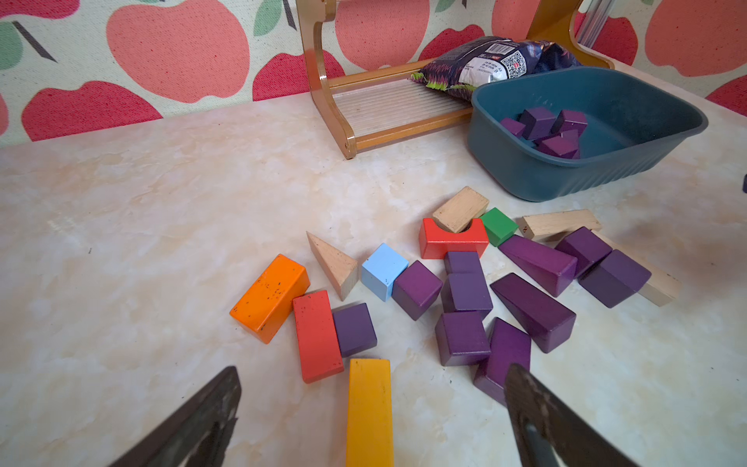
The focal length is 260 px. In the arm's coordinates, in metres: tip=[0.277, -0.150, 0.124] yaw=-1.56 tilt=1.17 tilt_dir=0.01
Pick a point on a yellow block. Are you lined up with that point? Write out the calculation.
Yellow block: at (369, 394)
Spot straight below the gripper: (368, 414)
Offset right in the picture ~ 0.001 m
Offset up in the picture ~ 0.010 m
Picture right, in the arm's axes = (cos(yaw), sin(yaw)) = (cos(-1.56), sin(-1.56)) = (0.011, -1.000)
Picture up, in the arm's axes = (-sin(yaw), cos(yaw)) = (1.000, 0.011)
Move = offset right * picture right + offset up * picture up = 0.001 * (0.011, -1.000) + 0.010 * (1.000, 0.011) = (0.010, -0.001) m
Goal = tip + move = (0.277, -0.150) + (0.010, -0.001) = (0.287, -0.151) m
Distance to move = sqrt(0.010**2 + (-0.001)**2) = 0.010 m
Lined up (within 0.02 m)? 0.010 < 0.02, so yes
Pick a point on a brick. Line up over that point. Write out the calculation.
Brick: at (418, 286)
Spot straight below the gripper: (368, 414)
Offset right in the picture ~ 0.041 m
Offset up in the picture ~ 0.080 m
Picture right, in the arm's axes = (cos(yaw), sin(yaw)) = (cos(-1.56), sin(-1.56)) = (0.011, -1.000)
Picture up, in the arm's axes = (-sin(yaw), cos(yaw)) = (1.000, 0.011)
Move = offset right * picture right + offset up * picture up = 0.041 * (0.011, -1.000) + 0.080 * (1.000, 0.011) = (0.080, -0.040) m
Goal = tip + move = (0.277, -0.150) + (0.080, -0.040) = (0.357, -0.190) m
Distance to move = sqrt(0.080**2 + (-0.040)**2) = 0.089 m
Lined up before moving (within 0.02 m)? 0.089 >= 0.02, so no
